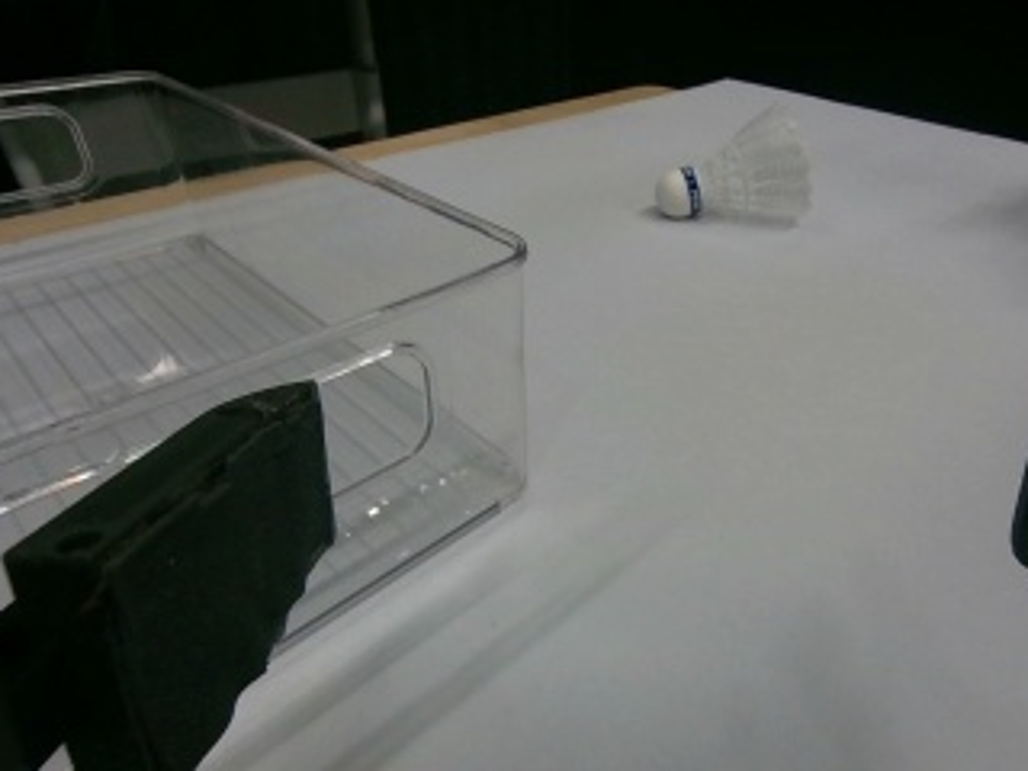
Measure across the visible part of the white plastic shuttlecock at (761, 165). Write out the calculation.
Physical size: about 6.5 cm
Edges: (689, 165), (807, 165)
Apparent size = 807 - 689 = 118 px
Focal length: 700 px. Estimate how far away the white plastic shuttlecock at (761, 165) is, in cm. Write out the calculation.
Distance from the camera = focal length * physical size / apparent size = 700 * 6.5 / 118 = 38.6 cm
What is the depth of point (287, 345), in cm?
12.1
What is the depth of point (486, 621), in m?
0.171
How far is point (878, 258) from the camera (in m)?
0.360
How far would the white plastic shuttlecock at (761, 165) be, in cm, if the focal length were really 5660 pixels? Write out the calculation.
Distance from the camera = focal length * physical size / apparent size = 5660 * 6.5 / 118 = 311.8 cm
